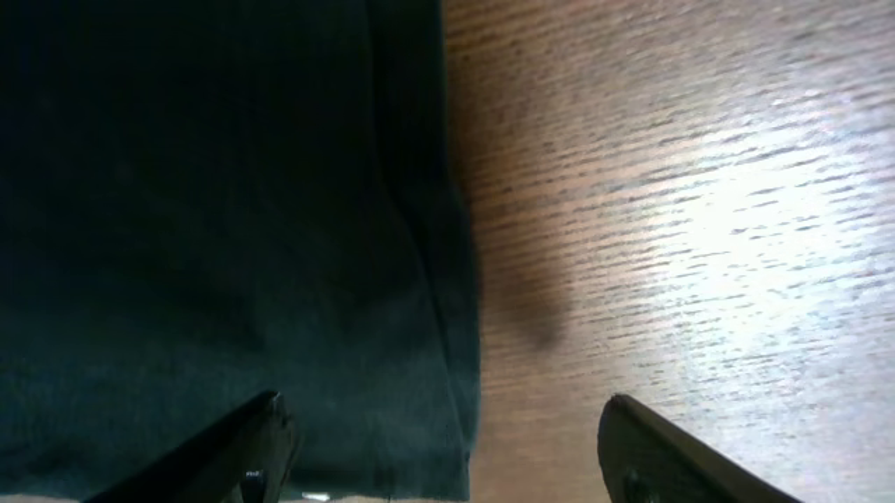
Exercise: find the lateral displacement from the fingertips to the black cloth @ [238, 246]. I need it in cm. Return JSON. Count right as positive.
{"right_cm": -4.4}
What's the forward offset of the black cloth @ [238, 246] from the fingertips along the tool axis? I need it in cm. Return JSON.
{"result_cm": 1.7}
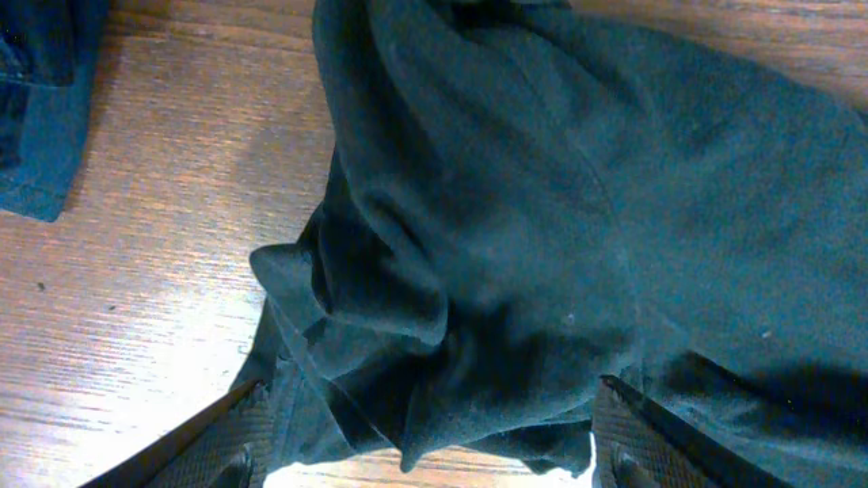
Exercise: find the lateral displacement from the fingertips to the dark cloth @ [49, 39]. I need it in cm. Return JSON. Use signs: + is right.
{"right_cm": -10.2}
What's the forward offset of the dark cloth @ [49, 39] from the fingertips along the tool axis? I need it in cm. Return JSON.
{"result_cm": 5.8}
